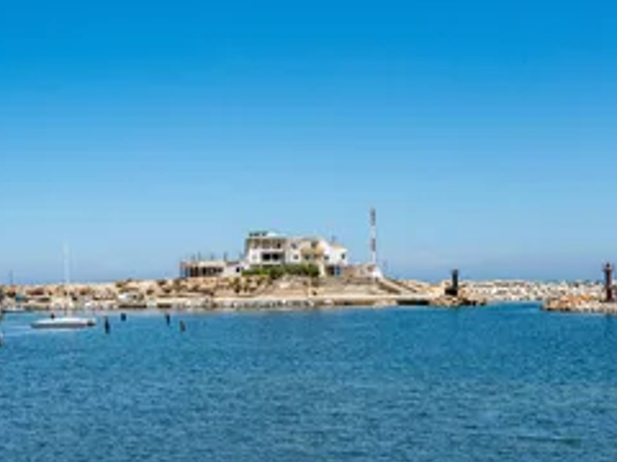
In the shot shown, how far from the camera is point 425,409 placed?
171 feet

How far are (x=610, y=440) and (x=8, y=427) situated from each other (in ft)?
88.7

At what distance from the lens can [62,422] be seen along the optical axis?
47.4m

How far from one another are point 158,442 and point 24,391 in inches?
966

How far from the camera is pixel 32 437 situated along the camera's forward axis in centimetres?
4238

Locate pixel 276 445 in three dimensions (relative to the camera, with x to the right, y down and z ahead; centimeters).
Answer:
(-144, 908, 4104)

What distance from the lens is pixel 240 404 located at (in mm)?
55495

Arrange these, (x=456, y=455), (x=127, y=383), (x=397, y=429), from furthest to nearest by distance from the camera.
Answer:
(x=127, y=383) > (x=397, y=429) > (x=456, y=455)

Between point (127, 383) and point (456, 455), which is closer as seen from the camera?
point (456, 455)

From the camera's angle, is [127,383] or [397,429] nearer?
[397,429]

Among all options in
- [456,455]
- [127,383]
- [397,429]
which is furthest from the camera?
[127,383]

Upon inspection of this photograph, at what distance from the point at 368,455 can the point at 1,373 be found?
1808 inches

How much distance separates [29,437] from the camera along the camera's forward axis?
42.4 meters

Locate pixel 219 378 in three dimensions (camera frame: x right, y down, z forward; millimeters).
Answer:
(-6629, 10930, 71049)

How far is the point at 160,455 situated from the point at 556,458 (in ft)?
49.0

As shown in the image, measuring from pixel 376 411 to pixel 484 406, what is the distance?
5.81m

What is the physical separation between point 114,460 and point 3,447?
6075 mm

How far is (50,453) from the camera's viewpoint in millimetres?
38138

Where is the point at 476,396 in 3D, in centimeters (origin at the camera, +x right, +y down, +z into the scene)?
(936, 953, 5746)

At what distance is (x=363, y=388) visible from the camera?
6265 cm

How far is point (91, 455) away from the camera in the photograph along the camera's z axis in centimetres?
3757

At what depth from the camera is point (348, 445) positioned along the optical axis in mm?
41028
